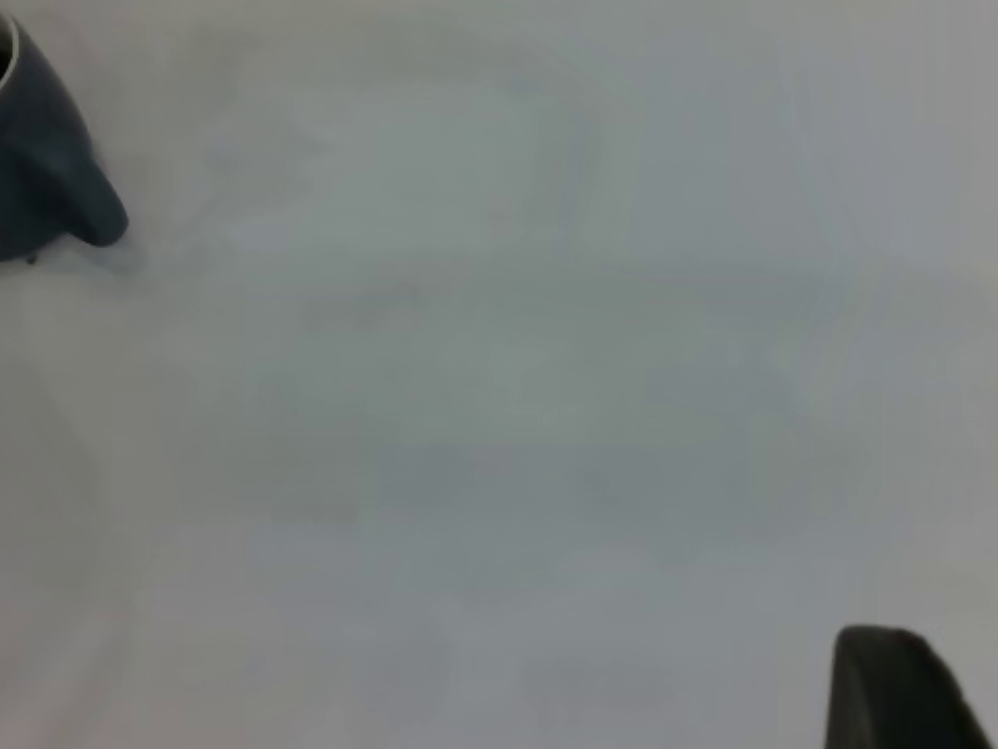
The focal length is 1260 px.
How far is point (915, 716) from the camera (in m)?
0.104
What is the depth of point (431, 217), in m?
0.554
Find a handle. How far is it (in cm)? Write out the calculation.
Position in the image: (69, 182)
Edge pixels: (36, 134), (109, 243)
Apparent size = √((109 - 36)² + (243 - 134)²) = 131 px
Actual size ≈ 5.4 cm
Distance from the camera = focal length × actual size / apparent size = 1260 × 5.4 / 131 = 51.9 cm
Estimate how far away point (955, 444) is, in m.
0.505
